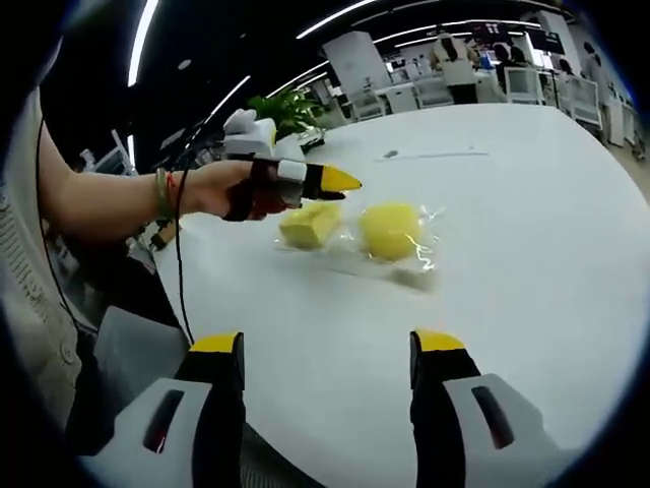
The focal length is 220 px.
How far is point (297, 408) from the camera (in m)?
0.161
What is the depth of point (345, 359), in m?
0.187
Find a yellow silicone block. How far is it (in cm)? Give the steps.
Position in the image: (389, 226)
Opposite edges: (364, 237), (419, 225)
Apparent size = sqrt((419 - 364)^2 + (237 - 225)^2) = 56 px
True size ≈ 6.9 cm
Distance from the camera = focal length * true size / apparent size = 220 * 6.9 / 56 = 27.1 cm
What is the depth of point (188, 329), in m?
0.322
